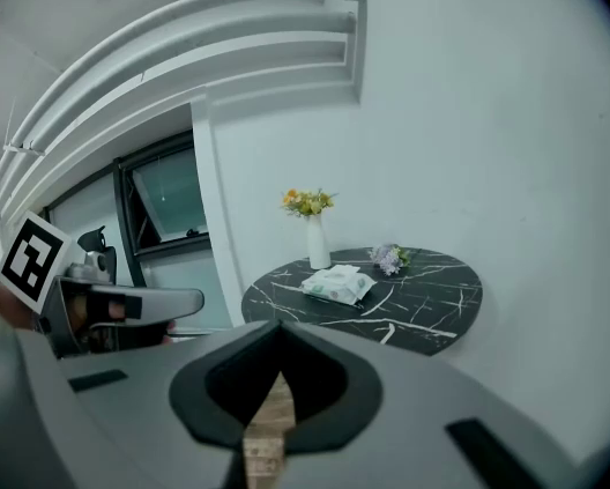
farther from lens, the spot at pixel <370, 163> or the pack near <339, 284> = the spot at pixel <370, 163>
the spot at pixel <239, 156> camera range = 895 millimetres
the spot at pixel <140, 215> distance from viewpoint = 1174 millimetres
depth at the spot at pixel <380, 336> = 306 millimetres
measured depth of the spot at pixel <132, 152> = 937 millimetres
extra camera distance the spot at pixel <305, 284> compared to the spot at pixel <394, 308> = 143 millimetres
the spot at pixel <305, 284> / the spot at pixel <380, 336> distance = 272 millimetres
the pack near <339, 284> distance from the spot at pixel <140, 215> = 1769 millimetres
